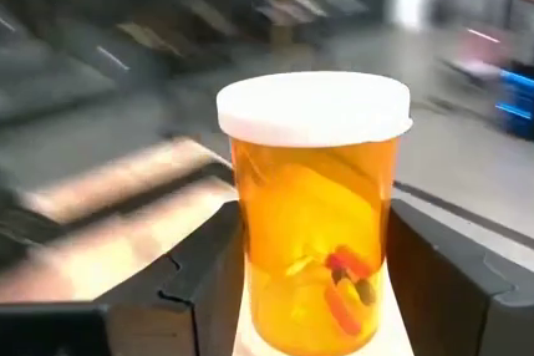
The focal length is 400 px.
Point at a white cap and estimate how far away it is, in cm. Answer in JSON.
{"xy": [303, 110], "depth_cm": 8.4}
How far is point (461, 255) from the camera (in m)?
0.072
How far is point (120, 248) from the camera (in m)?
0.605
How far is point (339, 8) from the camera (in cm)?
455.9
